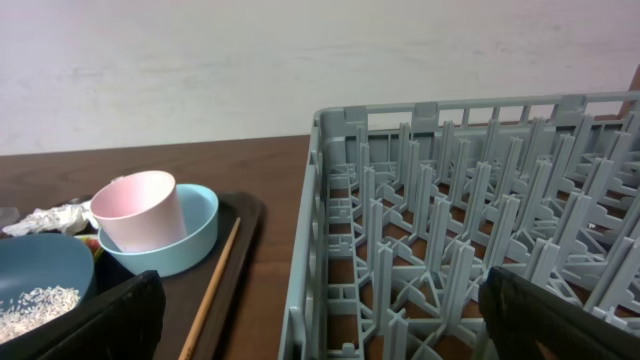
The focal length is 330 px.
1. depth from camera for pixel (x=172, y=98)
Pixel (x=172, y=98) sits about 23.1 in away.
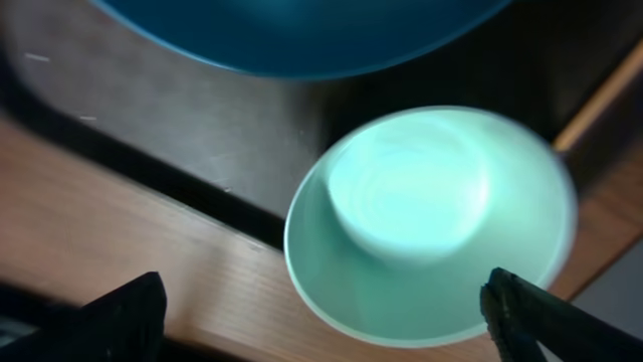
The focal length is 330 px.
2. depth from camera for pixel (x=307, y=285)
Pixel (x=307, y=285) sits about 6.3 in away.
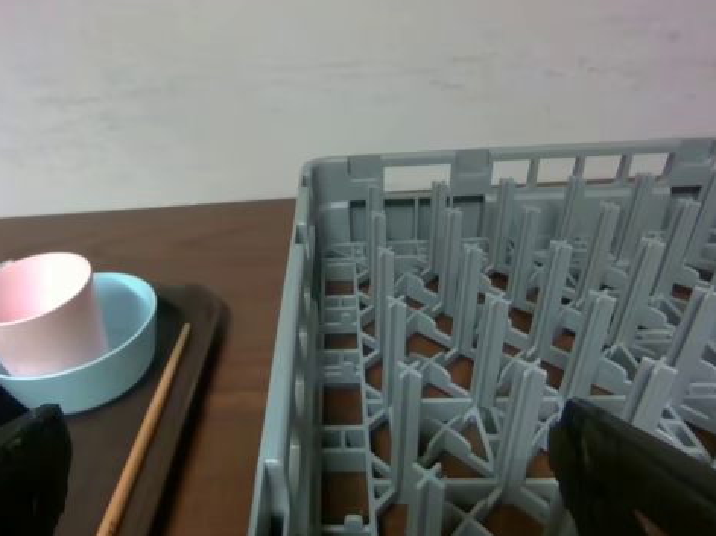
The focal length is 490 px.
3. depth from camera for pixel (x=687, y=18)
Pixel (x=687, y=18) sits about 21.4 in away.
